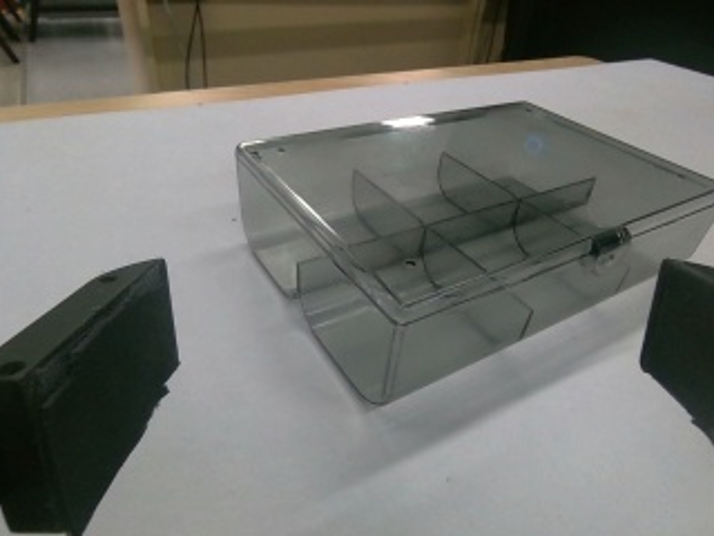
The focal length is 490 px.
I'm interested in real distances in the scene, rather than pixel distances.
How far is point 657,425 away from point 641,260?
69 millimetres

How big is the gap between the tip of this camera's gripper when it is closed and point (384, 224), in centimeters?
13.8

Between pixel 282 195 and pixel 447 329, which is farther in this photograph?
pixel 282 195

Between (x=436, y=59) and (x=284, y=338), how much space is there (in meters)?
1.523

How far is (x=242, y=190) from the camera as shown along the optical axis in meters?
0.213

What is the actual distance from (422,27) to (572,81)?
99.3cm

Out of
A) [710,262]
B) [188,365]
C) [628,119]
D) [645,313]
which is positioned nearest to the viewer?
[188,365]

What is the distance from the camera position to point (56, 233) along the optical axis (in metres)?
0.229

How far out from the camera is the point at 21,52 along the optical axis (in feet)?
9.453

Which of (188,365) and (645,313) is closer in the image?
(188,365)

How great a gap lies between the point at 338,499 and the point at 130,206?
0.192 metres

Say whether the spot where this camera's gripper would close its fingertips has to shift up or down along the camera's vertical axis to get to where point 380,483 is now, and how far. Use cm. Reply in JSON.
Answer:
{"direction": "down", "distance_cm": 6.2}

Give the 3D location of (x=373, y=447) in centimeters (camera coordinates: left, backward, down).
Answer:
(-0.5, -15.2, 5.6)

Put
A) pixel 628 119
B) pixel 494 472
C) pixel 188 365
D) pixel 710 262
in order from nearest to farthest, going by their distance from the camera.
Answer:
pixel 494 472, pixel 188 365, pixel 710 262, pixel 628 119

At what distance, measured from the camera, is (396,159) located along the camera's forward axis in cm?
24.6

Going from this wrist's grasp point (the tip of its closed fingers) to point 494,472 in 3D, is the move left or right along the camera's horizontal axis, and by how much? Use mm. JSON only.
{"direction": "right", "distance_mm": 32}

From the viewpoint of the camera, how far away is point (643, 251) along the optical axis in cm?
19.7

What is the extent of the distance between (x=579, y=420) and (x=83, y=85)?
290.3 cm

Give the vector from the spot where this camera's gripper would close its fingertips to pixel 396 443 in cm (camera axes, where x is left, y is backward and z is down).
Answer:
(-0.2, -4.2, 5.4)

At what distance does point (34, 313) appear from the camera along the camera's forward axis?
7.29 inches

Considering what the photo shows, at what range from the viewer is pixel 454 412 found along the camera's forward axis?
0.166 m

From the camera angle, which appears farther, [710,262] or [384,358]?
[710,262]

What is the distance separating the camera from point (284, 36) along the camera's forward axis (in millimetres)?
1415

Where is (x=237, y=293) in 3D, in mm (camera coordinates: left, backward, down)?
(51, -207, 11)

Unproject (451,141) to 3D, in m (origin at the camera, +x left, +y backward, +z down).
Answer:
(-0.050, -0.258, -0.067)

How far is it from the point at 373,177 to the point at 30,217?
172 millimetres

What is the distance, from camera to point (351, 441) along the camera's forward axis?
0.503 feet
